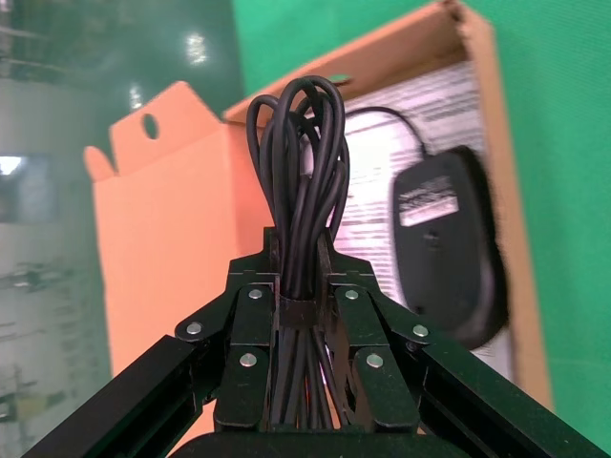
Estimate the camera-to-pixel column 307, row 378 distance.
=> 14.7 cm
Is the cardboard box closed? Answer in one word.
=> No
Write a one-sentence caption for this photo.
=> A black gripper holds a bundled black cable above an open cardboard box on a green surface.
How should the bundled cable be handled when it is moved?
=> Grip it around the tied middle and lift gently so the loops don't snag or pull on whatever they are attached to.
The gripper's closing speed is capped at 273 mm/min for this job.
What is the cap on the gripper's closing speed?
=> The gripper's closing speed is capped at 273 mm/min.
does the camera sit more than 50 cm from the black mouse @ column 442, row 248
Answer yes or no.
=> no
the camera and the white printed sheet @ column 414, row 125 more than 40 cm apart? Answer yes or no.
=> no
